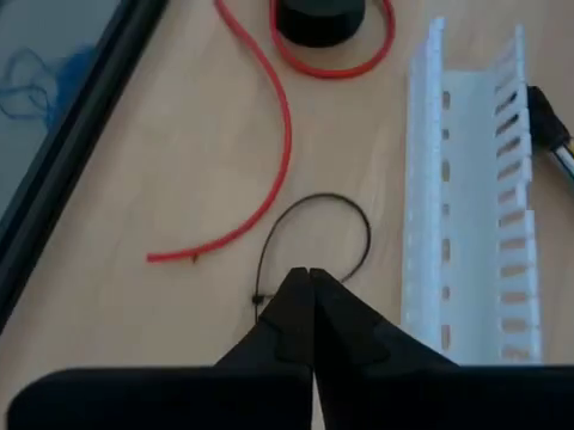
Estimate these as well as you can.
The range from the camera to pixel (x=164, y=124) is 0.248 m.
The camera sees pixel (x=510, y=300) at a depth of 0.222 m.
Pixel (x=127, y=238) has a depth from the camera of 0.230 m.
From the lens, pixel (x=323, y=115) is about 0.250 m away.
